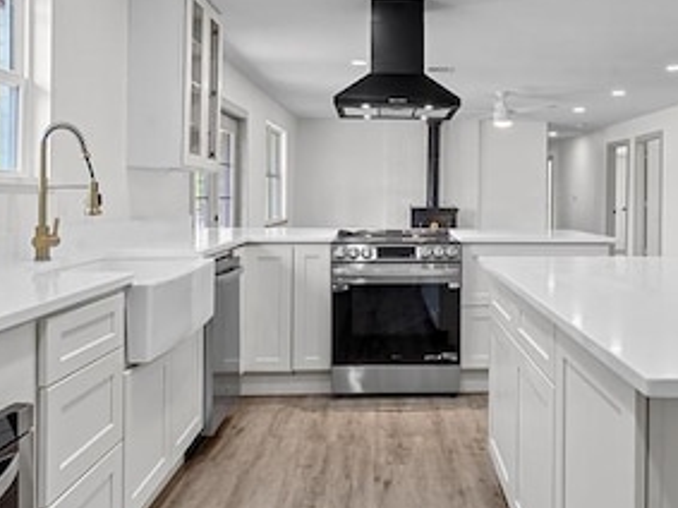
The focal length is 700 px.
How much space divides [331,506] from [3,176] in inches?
66.9

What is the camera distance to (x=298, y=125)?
9539mm

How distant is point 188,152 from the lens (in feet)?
12.4

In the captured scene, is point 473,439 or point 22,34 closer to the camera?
point 22,34

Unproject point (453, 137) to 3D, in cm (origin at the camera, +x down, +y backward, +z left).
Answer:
(-164, -956, -164)

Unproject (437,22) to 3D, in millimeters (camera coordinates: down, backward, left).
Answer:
(-1547, -4517, -668)

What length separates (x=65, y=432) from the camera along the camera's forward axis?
73.5 inches

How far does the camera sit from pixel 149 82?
146 inches

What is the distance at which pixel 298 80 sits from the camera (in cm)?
668

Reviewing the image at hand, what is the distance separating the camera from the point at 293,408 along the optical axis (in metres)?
4.07

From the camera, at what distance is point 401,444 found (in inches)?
133

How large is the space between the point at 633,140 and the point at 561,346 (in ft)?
29.8

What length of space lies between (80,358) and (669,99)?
756cm

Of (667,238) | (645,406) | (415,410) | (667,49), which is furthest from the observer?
(667,238)

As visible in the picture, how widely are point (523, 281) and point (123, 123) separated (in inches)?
93.1

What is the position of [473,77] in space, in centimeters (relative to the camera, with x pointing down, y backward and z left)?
(-169, -647, -130)

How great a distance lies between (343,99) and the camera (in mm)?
3982

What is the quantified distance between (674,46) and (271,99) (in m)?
4.30

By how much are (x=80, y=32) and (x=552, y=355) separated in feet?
8.33

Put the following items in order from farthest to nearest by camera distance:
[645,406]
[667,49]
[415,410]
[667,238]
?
[667,238] → [667,49] → [415,410] → [645,406]

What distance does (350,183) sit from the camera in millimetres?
9565

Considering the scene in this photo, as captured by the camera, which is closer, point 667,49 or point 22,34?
point 22,34

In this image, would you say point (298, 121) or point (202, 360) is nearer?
point (202, 360)
